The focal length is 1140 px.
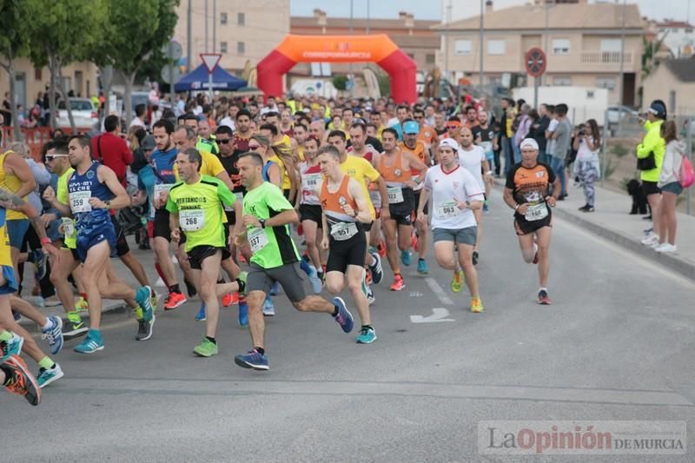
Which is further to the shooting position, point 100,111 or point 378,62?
point 100,111

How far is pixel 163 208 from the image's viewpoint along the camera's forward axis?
11.2 metres

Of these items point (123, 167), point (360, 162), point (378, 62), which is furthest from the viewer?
point (378, 62)

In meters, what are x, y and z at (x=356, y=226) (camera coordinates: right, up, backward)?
(0.08, 0.05, -10.27)

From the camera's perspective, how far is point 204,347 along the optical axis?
9.38 m

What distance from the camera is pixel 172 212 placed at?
10.1 m

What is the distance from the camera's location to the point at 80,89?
63938 millimetres

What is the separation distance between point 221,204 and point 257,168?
916mm

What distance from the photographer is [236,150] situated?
12.9 meters

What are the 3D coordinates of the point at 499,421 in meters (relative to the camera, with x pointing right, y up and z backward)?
(0.96, -1.20, -7.19)

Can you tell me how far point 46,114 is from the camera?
45.0 m

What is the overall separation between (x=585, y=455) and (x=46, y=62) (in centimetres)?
2604

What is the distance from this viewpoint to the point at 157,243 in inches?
447

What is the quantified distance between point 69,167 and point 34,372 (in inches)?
103

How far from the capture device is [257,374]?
8.67 metres

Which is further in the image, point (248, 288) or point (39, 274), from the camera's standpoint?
point (39, 274)

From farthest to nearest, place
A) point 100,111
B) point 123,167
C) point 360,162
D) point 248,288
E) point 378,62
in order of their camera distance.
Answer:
1. point 100,111
2. point 378,62
3. point 123,167
4. point 360,162
5. point 248,288

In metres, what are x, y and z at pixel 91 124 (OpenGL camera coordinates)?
(-10.24, 4.28, -45.62)

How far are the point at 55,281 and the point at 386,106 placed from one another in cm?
2011

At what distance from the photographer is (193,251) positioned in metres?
9.80

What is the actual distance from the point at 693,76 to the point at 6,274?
69.8 m

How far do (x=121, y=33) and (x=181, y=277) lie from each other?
78.3ft
